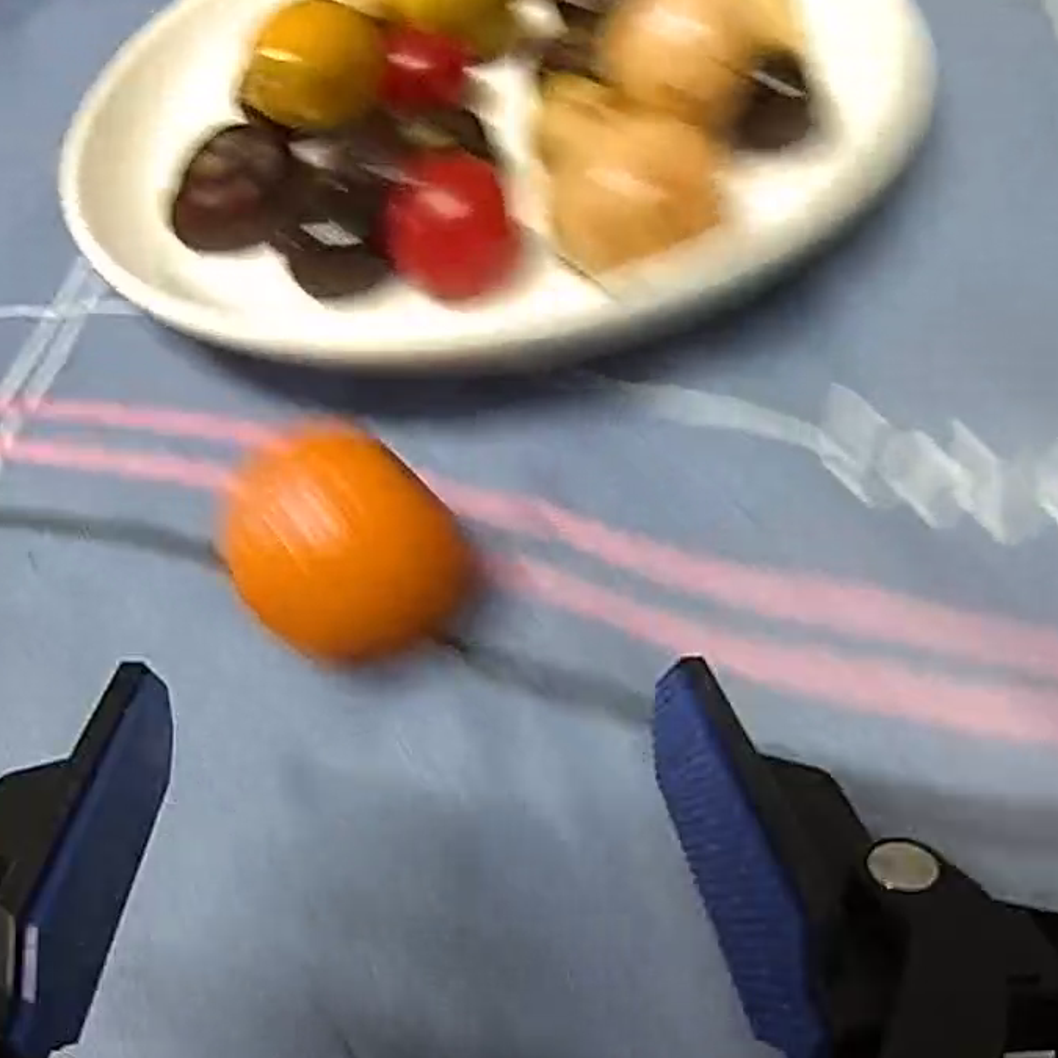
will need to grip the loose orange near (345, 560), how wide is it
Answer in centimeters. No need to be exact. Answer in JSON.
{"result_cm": 5}
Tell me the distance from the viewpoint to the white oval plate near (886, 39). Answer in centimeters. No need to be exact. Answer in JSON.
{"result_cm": 22}
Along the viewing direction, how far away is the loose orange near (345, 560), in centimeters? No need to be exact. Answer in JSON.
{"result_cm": 16}
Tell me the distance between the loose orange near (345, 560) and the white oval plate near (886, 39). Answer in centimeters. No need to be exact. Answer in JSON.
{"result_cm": 20}
